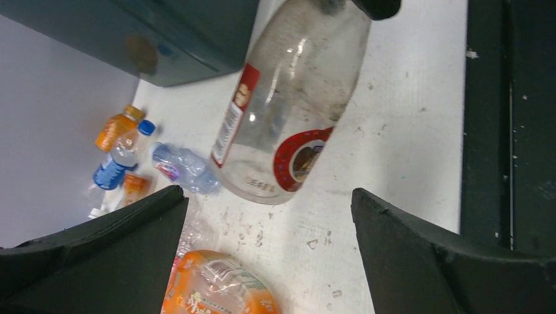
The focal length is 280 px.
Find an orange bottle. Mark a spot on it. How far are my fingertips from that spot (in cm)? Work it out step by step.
Where the fingertips would meet: pixel (266, 192), depth ≈ 14.9 cm
Orange bottle: pixel (124, 121), depth ≈ 61.8 cm
Forward = object depth - fingertip depth = 61.8 - 14.9 = 46.9 cm
Right of the fingertips ≈ -32.9 cm
Down from the fingertips ≈ -10.3 cm
Distance = sqrt(forward^2 + right^2 + down^2) = sqrt(46.9^2 + (-32.9)^2 + (-10.3)^2) = 58.2 cm
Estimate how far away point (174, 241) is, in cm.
13.4
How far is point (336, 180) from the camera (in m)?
0.342
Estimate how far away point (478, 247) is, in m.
0.075
